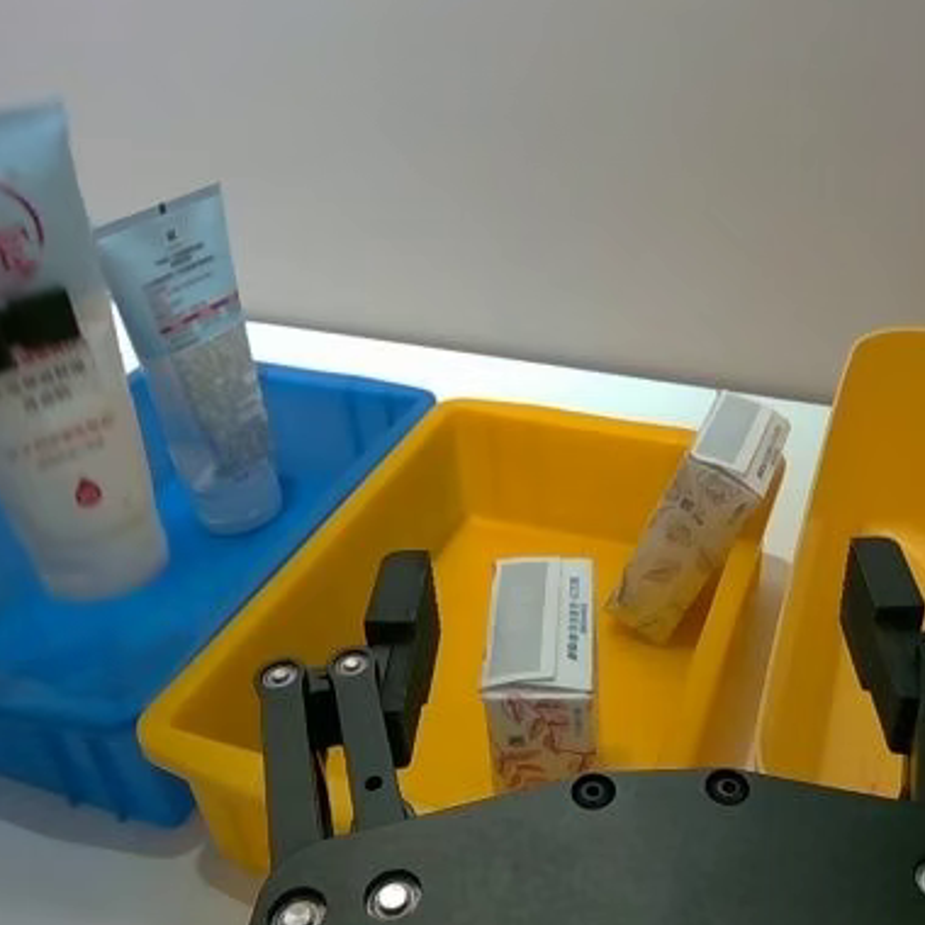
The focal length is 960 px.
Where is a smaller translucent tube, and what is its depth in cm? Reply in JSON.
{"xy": [193, 349], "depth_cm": 41.3}
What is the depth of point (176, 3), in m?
0.58
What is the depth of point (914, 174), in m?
0.49
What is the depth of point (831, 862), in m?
0.11
